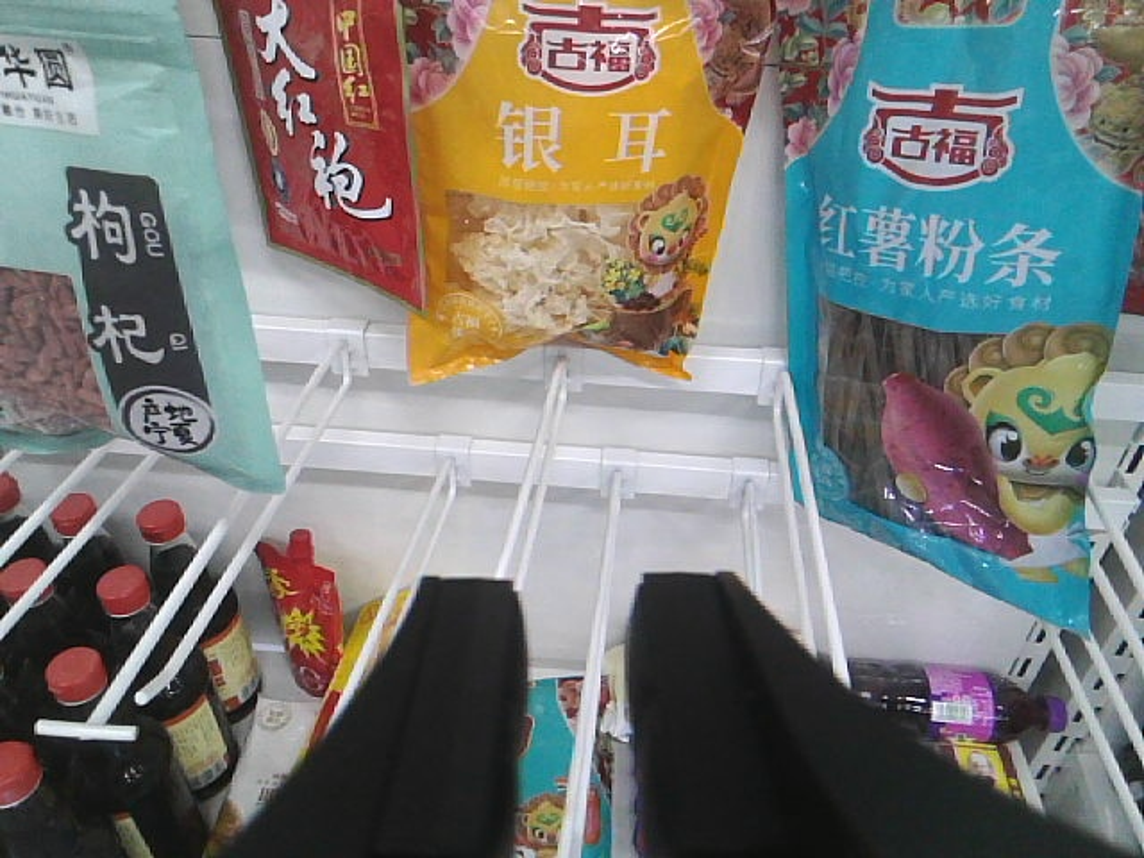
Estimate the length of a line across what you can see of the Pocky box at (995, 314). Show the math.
Actual size ≈ 17.2 cm
Opposite edges: (790, 320), (1117, 311)
Apparent size = √((1117 - 790)² + (320 - 311)²) = 327 px
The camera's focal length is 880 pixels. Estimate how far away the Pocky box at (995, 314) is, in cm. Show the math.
Distance from the camera = focal length × actual size / apparent size = 880 × 17.2 / 327 = 46.3 cm
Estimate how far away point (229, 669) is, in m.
0.72
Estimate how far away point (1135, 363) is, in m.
0.55
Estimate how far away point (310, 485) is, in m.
0.70
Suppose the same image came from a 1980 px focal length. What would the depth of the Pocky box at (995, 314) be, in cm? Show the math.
Distance from the camera = focal length × actual size / apparent size = 1980 × 17.2 / 327 = 104.1 cm
